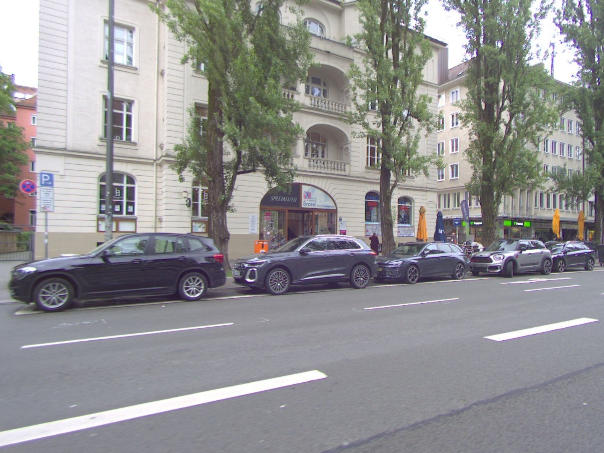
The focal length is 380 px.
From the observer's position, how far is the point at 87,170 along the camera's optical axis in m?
19.9

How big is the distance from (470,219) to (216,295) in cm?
3511

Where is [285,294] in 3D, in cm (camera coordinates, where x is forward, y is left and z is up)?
(997, 43, -174)

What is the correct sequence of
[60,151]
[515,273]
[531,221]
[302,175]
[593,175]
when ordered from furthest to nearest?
[531,221], [593,175], [302,175], [60,151], [515,273]

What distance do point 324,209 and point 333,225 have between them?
4.28 ft

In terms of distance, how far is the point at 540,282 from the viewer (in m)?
12.1

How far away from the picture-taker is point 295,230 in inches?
1104

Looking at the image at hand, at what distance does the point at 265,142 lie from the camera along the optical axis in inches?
553

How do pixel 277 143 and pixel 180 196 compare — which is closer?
pixel 277 143

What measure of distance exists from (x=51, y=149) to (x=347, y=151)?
57.0 ft

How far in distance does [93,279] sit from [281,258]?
15.0 ft

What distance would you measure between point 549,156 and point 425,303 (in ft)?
137

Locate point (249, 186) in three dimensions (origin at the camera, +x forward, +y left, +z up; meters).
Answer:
(22.74, 3.18, 2.33)

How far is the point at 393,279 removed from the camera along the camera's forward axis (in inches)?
532

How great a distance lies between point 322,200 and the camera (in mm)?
25315

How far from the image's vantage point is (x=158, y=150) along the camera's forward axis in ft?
71.0

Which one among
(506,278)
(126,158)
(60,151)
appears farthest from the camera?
(126,158)

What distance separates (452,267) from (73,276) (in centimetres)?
1247

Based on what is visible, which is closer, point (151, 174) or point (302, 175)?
point (151, 174)

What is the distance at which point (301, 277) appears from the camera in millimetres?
10789

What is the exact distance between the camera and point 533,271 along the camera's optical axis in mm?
16666

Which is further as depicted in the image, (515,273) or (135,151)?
(135,151)

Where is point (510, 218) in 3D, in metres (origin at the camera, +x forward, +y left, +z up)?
(37.22, -20.87, 0.81)
